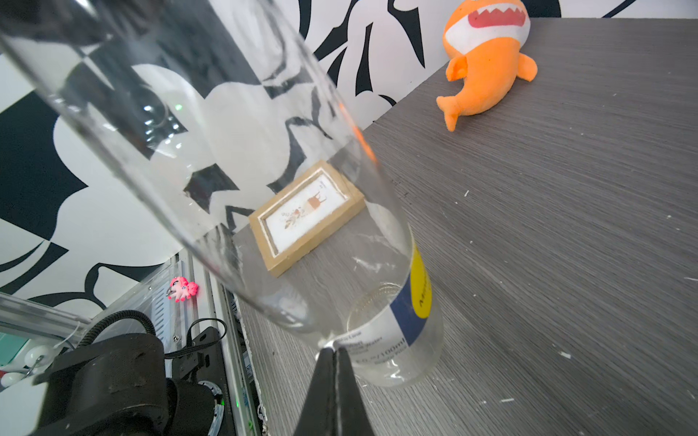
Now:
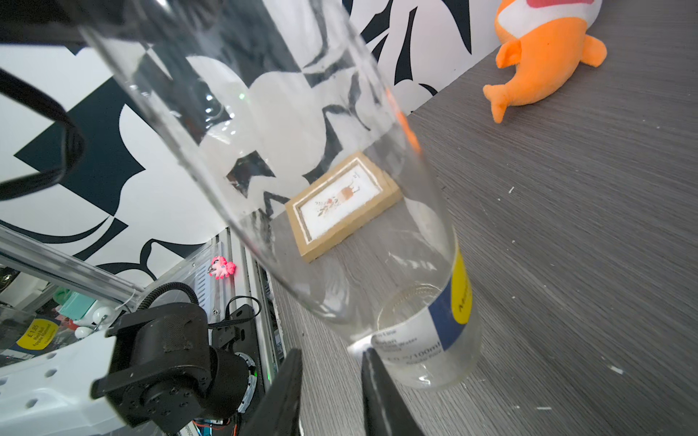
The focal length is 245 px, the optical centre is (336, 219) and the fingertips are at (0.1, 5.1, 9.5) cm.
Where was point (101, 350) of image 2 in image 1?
[28, 401]
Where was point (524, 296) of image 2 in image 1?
[484, 293]
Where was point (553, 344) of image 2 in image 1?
[511, 336]
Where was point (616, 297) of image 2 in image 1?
[560, 287]
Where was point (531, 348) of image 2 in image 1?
[493, 343]
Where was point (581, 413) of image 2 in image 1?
[539, 400]
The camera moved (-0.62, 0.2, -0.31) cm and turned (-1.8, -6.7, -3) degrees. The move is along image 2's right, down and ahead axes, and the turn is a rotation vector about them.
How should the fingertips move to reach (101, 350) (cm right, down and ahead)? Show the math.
Same point in image 1: (28, 401)
Lens distortion: small
With the camera's turn undone = (28, 401) rotated by (1.8, 6.7, 3) degrees = (90, 355)
Shift in x = 90 - 101 = -11 px
Pixels from centre = 90 - 336 = -246 px
Depth = (focal length × move right - pixels from centre × move ahead) / shift = (245 × (-0.62) - (-246) × (-0.31)) / (-11) = (-151.9 - 76.26) / (-11) = -228.16 / (-11) = 20.7 cm
Right of the camera ≈ -19.9 cm
Down from the camera ≈ 10.4 cm
Offset = (right, down, depth) - fingertips = (-19.9, 10.4, 20.7) - (0.1, 5.1, 9.5) = (-20.0, 5.3, 11.2) cm
Between the fingers? no
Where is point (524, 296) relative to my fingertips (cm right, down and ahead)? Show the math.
Same point in image 1: (484, 293)
Lens distortion: small
With the camera's turn undone = (484, 293) rotated by (1.8, 6.7, 3) degrees = (520, 299)
Shift in x = 520 - 524 = -4 px, too small to triangulate
Depth ≈ 22.4 cm
Right of the camera ≈ 17.3 cm
Down from the camera ≈ 6.6 cm
Offset = (right, down, depth) - fingertips = (17.3, 6.6, 22.4) - (0.1, 5.1, 9.5) = (17.2, 1.5, 12.9) cm
Between the fingers? no
